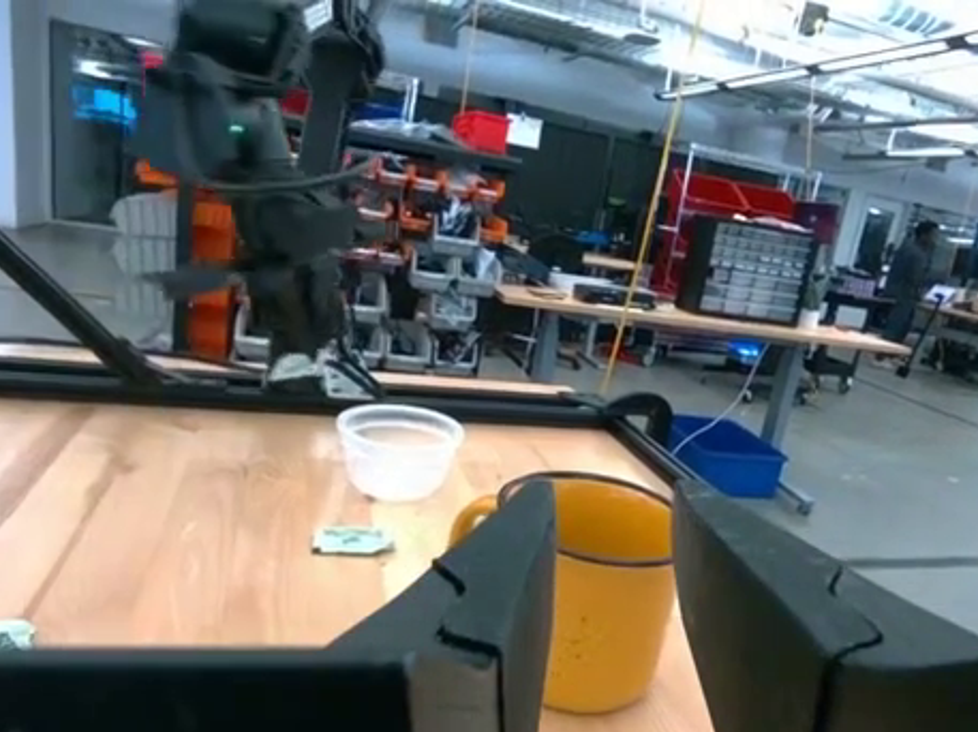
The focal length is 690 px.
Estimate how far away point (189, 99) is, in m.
0.433
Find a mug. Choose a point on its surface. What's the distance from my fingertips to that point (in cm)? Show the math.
Where the fingertips would meet: pixel (610, 506), depth ≈ 10.9 cm
Mug: pixel (613, 521), depth ≈ 42.6 cm
Ahead = object depth - fingertip depth = 42.6 - 10.9 = 31.7 cm
Right of the fingertips ≈ 3.2 cm
Down from the fingertips ≈ 6.3 cm
Straight-line distance = √(ahead² + right² + down²) = √(31.7² + 3.2² + 6.3²) = 32.5 cm
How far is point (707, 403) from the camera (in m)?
4.160
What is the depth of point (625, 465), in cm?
72.5
